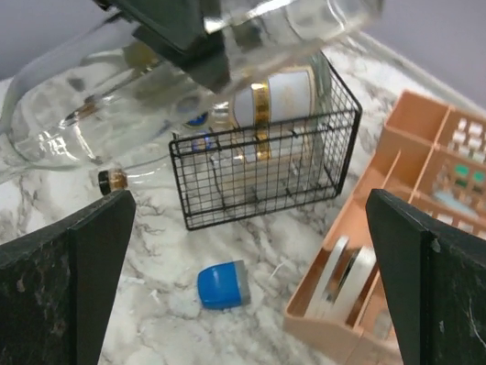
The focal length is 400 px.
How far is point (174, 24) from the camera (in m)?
0.175
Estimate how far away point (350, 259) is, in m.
0.363
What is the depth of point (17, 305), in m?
0.078
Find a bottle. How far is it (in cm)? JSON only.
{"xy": [96, 99], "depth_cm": 19.7}
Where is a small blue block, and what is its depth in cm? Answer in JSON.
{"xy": [224, 286], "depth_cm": 40.5}
